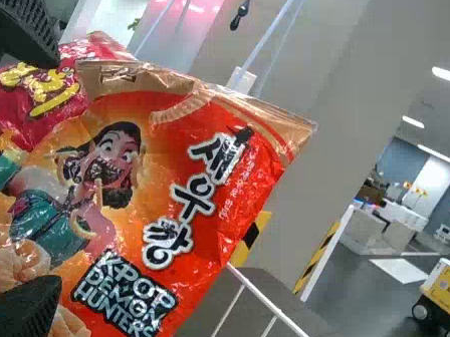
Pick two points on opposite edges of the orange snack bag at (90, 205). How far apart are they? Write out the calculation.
Real size ≈ 13.9 cm
Opposite edges: (23, 163), (211, 282)
Size in pixels = √((211 - 23)² + (282 - 163)²) = 222 px
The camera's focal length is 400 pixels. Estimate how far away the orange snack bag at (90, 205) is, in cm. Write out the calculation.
Distance from the camera = focal length · real size / size in pixels = 400 · 13.9 / 222 = 25.0 cm
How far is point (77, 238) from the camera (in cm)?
22.9
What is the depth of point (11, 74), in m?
0.31
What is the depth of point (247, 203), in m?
0.23
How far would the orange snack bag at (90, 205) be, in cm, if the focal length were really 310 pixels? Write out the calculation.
Distance from the camera = focal length · real size / size in pixels = 310 · 13.9 / 222 = 19.4 cm
